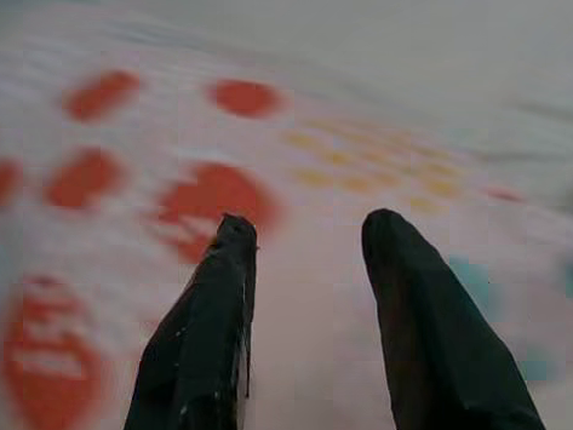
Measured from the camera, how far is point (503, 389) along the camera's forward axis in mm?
65

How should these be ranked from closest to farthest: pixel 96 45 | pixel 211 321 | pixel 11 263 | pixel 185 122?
pixel 211 321, pixel 11 263, pixel 185 122, pixel 96 45

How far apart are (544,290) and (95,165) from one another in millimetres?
287

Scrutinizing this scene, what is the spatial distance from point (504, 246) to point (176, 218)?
191 mm

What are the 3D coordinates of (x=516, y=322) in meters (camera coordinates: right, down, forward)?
(0.130, 0.061, 0.293)

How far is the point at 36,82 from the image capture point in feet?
1.278

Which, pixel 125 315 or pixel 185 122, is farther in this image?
pixel 185 122

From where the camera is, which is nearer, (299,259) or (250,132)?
(299,259)

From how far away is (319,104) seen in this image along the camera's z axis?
14.64 inches

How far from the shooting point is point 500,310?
0.933ft

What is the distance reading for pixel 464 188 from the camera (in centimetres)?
32.2

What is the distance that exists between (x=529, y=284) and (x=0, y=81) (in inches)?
16.66

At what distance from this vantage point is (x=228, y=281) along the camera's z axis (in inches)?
3.13

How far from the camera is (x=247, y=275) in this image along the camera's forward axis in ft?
0.301

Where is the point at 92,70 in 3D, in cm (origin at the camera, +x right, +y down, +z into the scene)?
(-15.6, -11.6, 38.8)

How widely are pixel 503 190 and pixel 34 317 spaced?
0.980 feet

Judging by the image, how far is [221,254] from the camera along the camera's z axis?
0.089 metres

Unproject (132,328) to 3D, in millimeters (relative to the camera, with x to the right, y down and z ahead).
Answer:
(-78, 58, 252)

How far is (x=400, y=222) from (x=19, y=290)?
25.3 cm

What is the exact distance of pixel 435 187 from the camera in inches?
12.24

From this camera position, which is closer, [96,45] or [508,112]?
[96,45]

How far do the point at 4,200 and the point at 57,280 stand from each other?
0.087 metres

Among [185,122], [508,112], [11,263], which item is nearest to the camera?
[11,263]
